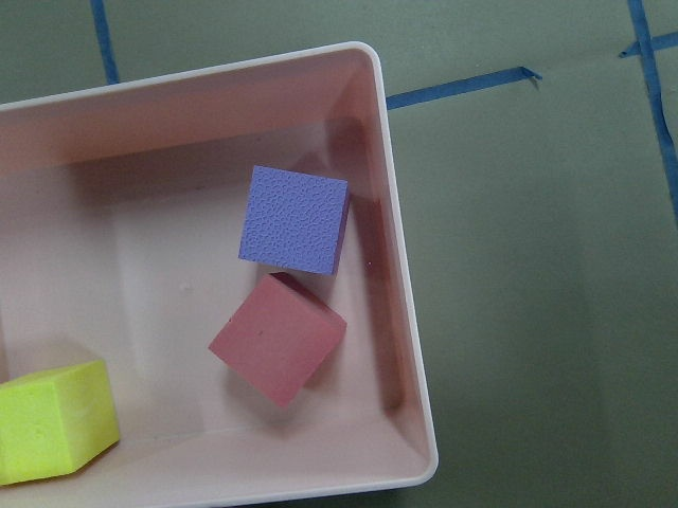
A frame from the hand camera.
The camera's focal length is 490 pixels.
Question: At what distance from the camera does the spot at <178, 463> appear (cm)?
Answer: 32.9 cm

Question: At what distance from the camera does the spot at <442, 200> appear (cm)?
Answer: 36.5 cm

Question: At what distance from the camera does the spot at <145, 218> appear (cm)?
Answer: 37.7 cm

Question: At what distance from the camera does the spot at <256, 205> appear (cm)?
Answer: 31.3 cm

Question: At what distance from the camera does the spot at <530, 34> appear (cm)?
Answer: 36.3 cm

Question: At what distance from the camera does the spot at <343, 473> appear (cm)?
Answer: 28.1 cm

